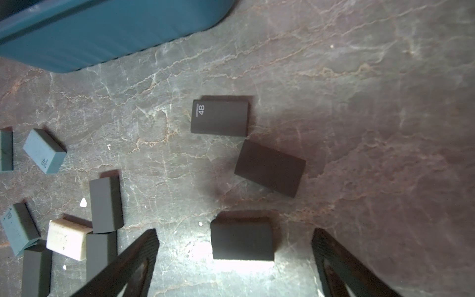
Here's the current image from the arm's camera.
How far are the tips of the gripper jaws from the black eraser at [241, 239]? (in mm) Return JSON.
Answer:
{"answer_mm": 25}
